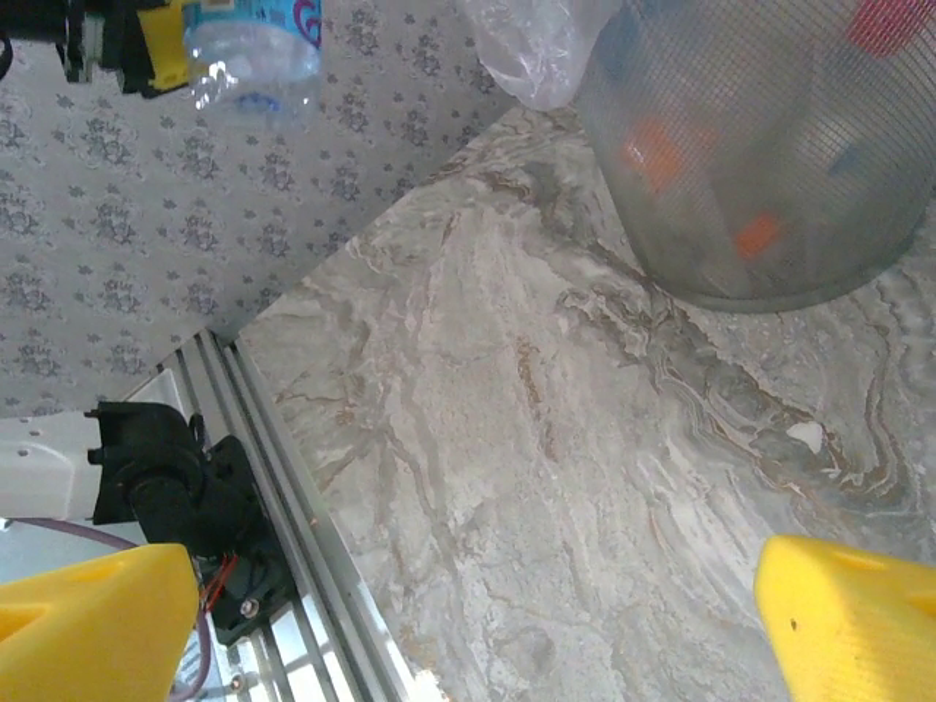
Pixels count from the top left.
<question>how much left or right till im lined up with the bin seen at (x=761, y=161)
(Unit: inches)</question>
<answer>6 in to the right, more or less.</answer>
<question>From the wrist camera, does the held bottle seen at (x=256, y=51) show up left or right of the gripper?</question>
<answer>left</answer>
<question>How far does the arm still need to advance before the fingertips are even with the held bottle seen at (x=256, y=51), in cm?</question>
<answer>I'd say 29 cm.</answer>
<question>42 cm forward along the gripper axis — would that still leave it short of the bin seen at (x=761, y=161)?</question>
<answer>no</answer>
